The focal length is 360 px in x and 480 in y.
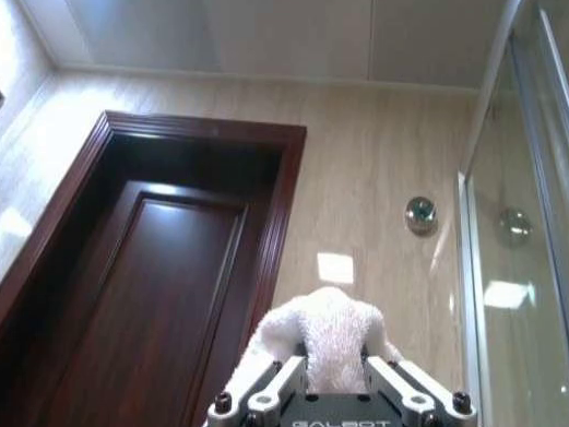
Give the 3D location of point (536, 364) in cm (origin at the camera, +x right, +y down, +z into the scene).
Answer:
(44.0, 19.7, 57.3)

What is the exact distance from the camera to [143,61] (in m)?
1.619

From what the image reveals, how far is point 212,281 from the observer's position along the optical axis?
3.845 feet

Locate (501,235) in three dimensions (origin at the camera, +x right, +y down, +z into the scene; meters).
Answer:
(0.511, 0.038, 0.792)

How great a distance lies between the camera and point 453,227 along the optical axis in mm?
1032

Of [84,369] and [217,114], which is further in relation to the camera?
[217,114]

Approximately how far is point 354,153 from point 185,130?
0.634 meters

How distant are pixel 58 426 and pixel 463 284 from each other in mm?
1152

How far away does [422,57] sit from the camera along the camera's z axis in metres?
1.288

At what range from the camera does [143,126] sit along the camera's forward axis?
4.662 feet

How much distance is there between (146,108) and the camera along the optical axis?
151.9 centimetres

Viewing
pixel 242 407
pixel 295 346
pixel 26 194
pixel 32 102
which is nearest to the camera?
pixel 242 407

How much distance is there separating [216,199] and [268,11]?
55.3 centimetres

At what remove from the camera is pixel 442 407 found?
0.406 feet

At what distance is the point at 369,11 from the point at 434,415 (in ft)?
4.228

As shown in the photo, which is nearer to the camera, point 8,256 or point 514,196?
point 514,196

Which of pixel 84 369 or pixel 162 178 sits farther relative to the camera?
pixel 162 178

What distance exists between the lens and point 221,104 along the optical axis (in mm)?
1469

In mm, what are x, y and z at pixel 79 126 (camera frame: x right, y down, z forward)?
(-832, -264, 1518)

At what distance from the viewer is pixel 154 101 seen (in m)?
1.536

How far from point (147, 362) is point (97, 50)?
3.681 feet

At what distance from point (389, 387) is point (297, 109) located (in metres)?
1.302

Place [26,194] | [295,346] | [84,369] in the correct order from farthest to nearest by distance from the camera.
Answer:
[26,194] > [84,369] > [295,346]
